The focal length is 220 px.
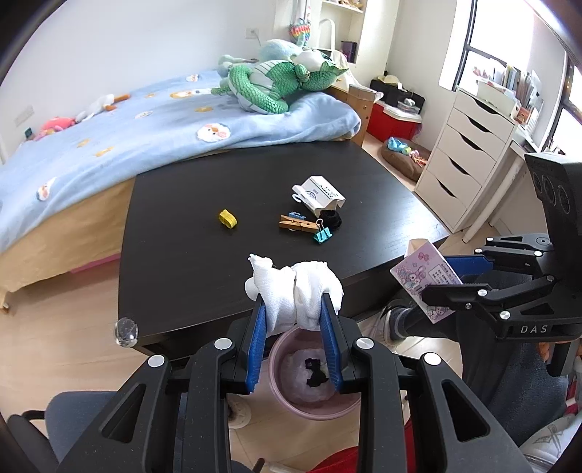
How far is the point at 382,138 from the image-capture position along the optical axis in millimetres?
1515

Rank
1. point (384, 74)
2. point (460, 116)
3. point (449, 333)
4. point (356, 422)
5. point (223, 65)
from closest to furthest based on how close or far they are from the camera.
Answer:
point (449, 333)
point (356, 422)
point (223, 65)
point (460, 116)
point (384, 74)

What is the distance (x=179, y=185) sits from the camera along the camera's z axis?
396 millimetres

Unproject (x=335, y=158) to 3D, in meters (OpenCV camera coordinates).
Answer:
(0.101, -0.216, 0.509)

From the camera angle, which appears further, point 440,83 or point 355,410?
point 440,83

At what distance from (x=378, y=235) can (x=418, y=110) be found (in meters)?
1.647

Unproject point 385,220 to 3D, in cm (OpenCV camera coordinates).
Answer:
(16.6, -4.8, 38.2)

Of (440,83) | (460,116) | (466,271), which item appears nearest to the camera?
(466,271)

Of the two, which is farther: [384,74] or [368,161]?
[384,74]

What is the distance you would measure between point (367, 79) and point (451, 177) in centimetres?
113.3

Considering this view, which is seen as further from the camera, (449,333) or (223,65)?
(223,65)

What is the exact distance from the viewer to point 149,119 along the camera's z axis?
0.599 meters

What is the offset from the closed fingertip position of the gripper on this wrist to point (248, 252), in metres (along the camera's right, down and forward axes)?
(-0.062, -0.027, 0.179)

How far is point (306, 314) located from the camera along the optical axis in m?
0.113

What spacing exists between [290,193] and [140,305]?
310 mm

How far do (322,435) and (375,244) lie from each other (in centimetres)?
51.0

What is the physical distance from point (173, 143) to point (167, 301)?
39.0 centimetres

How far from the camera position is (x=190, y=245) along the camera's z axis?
0.307 metres

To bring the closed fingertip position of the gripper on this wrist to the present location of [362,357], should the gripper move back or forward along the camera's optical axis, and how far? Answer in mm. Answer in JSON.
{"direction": "back", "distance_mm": 59}

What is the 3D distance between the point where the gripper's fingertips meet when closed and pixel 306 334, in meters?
0.387

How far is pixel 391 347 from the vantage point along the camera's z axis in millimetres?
548

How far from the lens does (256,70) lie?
0.499 meters

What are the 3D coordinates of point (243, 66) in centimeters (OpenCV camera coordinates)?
(-15.5, -56.2, 51.5)

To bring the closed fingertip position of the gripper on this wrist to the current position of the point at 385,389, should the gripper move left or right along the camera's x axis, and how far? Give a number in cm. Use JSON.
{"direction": "right", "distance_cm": 2.8}

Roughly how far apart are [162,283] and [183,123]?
0.517m

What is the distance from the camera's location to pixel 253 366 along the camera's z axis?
73 millimetres

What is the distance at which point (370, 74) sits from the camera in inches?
52.70
